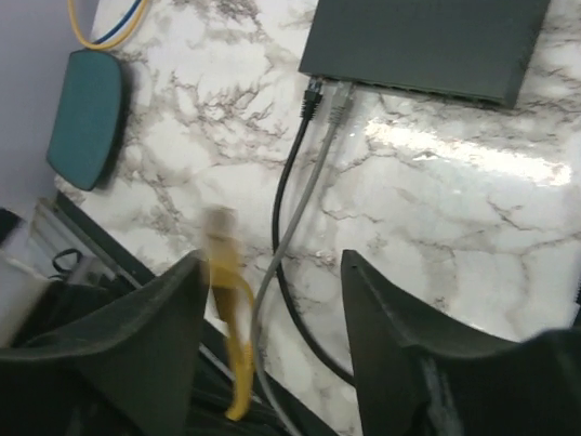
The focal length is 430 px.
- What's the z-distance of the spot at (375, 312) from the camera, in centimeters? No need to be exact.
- about 9 centimeters
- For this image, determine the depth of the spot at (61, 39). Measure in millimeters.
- about 628 millimeters
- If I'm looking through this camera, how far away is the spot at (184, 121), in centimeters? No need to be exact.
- about 46 centimeters
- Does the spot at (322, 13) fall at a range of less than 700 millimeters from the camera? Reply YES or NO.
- YES
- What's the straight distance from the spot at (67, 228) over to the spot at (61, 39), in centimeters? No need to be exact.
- about 29 centimeters
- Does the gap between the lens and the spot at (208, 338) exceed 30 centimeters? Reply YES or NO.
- YES
